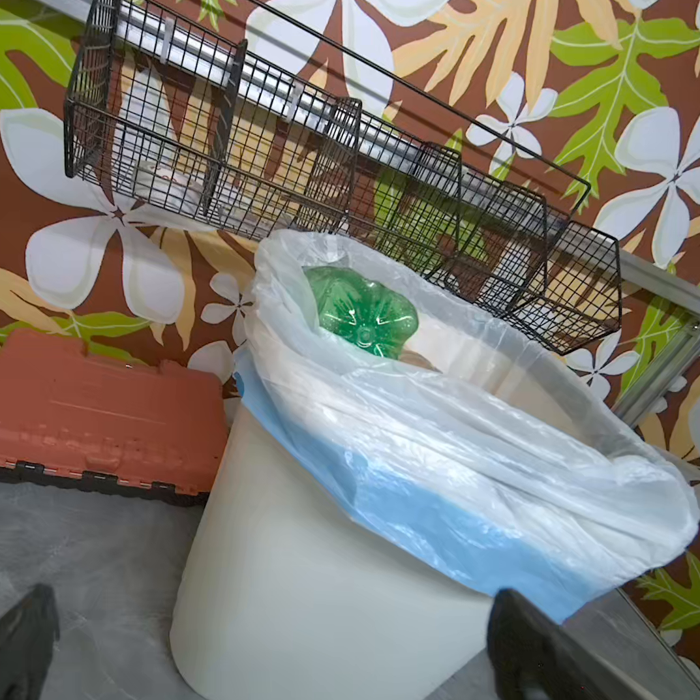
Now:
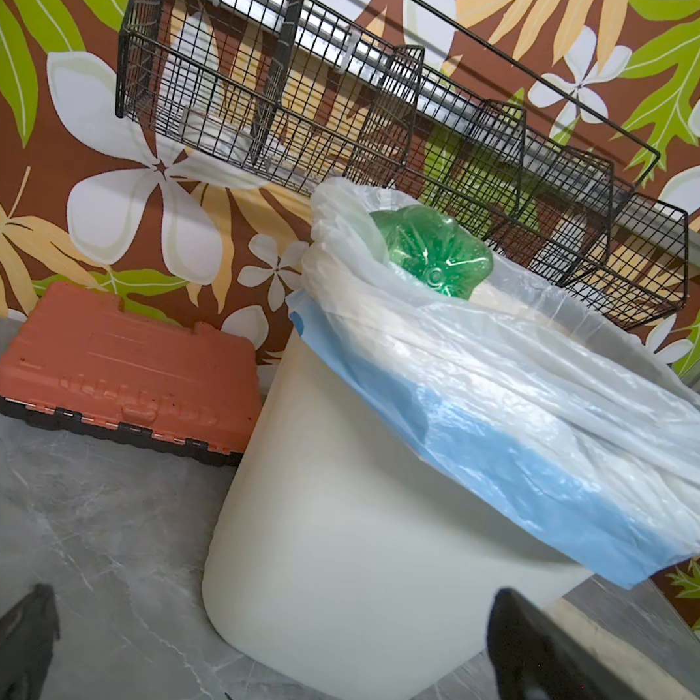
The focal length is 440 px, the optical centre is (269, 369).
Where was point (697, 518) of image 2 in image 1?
[613, 555]
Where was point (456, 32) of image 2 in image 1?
[394, 82]
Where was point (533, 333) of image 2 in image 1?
[454, 390]
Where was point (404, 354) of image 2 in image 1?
[332, 420]
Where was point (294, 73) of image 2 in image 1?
[243, 122]
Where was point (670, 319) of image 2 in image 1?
[615, 334]
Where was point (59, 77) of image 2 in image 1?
[12, 133]
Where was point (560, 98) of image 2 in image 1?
[495, 138]
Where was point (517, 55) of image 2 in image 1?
[452, 101]
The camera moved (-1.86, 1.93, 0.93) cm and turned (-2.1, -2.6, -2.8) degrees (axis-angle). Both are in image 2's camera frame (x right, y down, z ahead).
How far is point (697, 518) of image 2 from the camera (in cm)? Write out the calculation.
Same point in image 1: (613, 555)
Lens distortion: small, but non-square pixels can throw off triangulation
Estimated depth ≈ 17.2 cm
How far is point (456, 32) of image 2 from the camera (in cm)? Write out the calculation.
Same point in image 1: (394, 82)
Lens distortion: small, but non-square pixels can throw off triangulation
Estimated depth ≈ 44.4 cm
